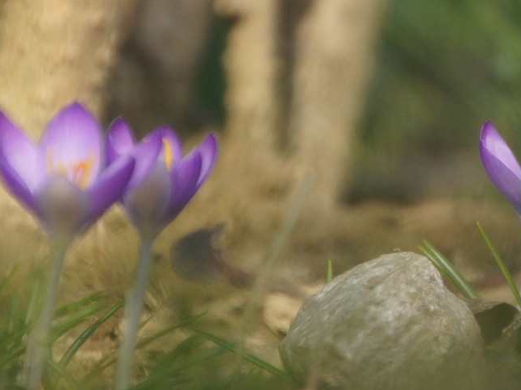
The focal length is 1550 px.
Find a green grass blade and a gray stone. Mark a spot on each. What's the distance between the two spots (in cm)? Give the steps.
Green grass blade: pixel (518, 298), depth ≈ 41.8 cm
Gray stone: pixel (385, 330), depth ≈ 41.2 cm
Gap in the image plane ≈ 3.6 cm
Depth gap = 41.8 − 41.2 = 0.6 cm
Distance = √(gap in the image plane² + depth gap²) = √(3.6² + 0.6²) = 3.6 cm
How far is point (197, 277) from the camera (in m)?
0.500
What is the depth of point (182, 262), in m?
0.500
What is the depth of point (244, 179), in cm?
63.0
